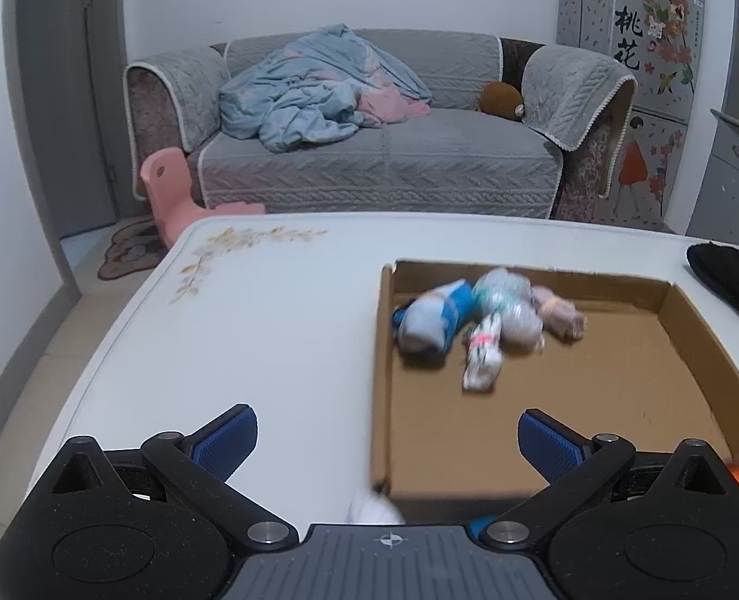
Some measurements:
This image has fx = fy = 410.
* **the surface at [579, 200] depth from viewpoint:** 50 in
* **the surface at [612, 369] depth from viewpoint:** 13 in
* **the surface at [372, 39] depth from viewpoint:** 57 in
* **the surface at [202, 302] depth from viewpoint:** 17 in
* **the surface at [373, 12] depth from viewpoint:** 57 in
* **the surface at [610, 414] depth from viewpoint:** 11 in
